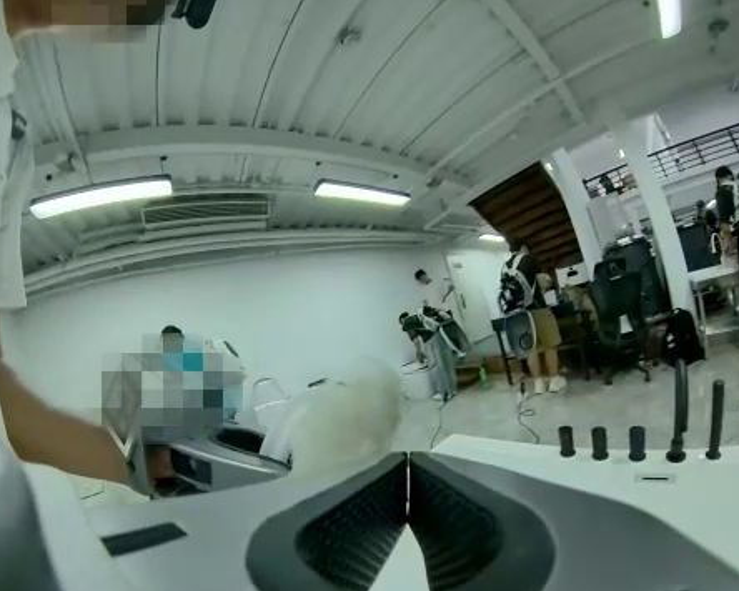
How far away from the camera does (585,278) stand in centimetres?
258.4

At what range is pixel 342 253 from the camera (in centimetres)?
361.9

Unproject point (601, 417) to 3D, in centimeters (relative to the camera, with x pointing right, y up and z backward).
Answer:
(161.6, -82.9, -120.5)

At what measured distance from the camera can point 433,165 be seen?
2.742 metres

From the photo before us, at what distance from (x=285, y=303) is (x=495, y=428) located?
2585 millimetres

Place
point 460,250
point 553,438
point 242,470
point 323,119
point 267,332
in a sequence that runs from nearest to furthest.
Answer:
point 242,470
point 553,438
point 323,119
point 267,332
point 460,250

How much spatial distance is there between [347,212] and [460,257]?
2.097 metres

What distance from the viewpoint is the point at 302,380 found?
2.770m

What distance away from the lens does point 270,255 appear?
10.028ft

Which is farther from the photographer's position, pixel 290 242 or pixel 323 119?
pixel 290 242

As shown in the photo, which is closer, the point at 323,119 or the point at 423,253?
the point at 323,119

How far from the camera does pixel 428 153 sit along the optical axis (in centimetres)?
254.8

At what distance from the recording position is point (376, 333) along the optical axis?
138.37 inches

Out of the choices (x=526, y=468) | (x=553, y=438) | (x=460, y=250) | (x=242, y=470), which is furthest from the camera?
(x=460, y=250)

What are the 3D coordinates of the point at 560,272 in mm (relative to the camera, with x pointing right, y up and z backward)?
(2703, 403, -3034)

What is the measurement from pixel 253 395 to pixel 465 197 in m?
3.503

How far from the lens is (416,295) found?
13.392 ft

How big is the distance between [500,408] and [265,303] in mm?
2771

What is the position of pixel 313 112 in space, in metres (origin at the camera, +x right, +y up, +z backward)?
(-0.471, 1.443, -1.822)

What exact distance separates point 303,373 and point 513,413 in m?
2.254

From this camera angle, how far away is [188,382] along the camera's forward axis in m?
0.228

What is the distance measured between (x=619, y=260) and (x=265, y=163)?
3.091 m

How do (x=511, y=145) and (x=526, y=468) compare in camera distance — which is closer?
(x=526, y=468)
